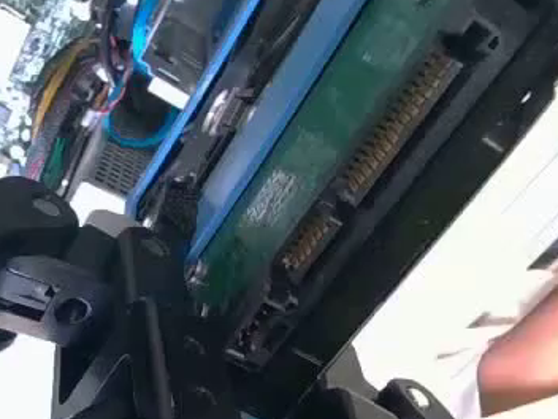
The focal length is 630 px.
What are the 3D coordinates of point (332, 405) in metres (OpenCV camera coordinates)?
(0.009, 0.032, 0.102)

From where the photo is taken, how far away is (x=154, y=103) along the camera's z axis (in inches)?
14.23

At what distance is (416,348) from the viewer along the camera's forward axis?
0.573 meters

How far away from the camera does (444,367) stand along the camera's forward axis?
59.8cm

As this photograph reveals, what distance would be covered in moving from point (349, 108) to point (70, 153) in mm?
333

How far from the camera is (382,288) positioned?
0.343ft

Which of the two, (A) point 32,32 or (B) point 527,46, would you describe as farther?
(A) point 32,32

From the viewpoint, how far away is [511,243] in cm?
53.1

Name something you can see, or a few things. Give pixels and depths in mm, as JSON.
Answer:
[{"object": "connector", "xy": [389, 140], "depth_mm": 101}]

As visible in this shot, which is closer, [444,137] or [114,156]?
[444,137]

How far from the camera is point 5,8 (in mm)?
378

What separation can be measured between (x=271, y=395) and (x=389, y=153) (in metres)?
0.047

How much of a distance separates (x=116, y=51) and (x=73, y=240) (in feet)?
0.817

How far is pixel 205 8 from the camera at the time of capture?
0.910ft

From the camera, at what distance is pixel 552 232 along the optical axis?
53.1 centimetres

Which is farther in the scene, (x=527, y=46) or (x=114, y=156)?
(x=114, y=156)

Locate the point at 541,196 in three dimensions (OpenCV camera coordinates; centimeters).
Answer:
(19.9, -0.9, 51.3)

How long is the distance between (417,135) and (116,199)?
0.219 metres
